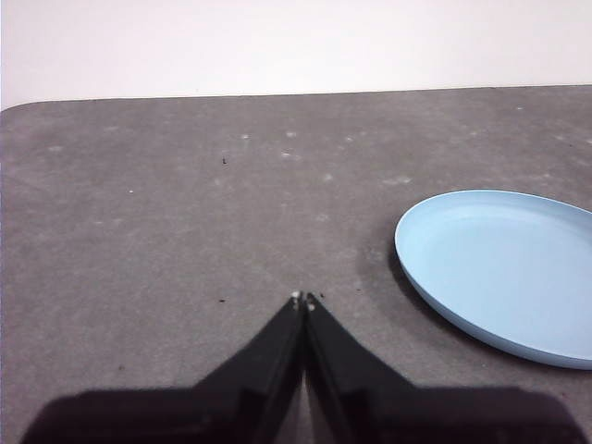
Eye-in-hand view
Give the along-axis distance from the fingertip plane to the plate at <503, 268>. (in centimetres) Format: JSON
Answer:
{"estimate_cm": 19.3}
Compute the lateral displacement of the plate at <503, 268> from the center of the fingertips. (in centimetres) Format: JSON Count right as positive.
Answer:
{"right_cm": 15.6}
